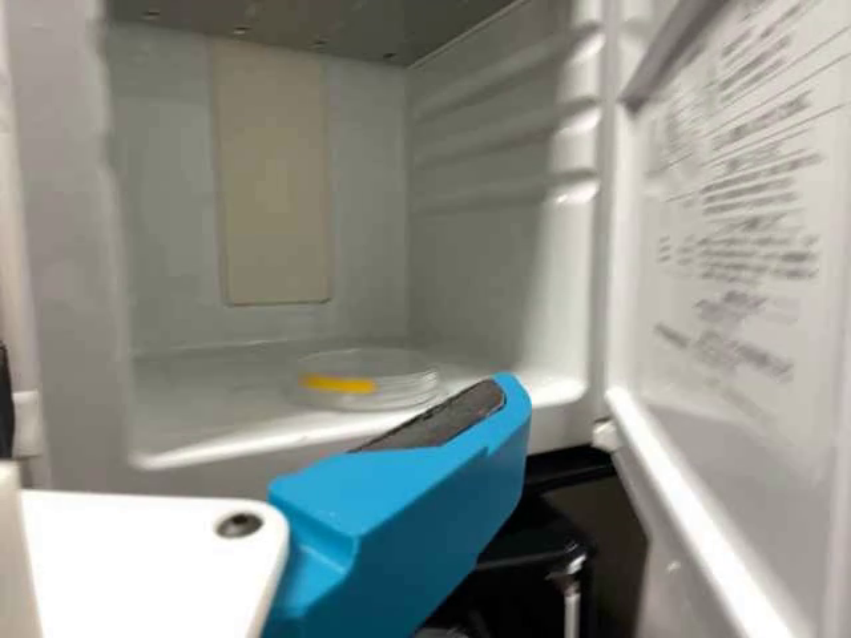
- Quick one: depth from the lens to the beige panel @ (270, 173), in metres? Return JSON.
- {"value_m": 0.526}
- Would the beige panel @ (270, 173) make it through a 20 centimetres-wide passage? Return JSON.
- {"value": true}
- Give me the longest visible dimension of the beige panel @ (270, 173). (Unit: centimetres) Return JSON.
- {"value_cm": 22.0}
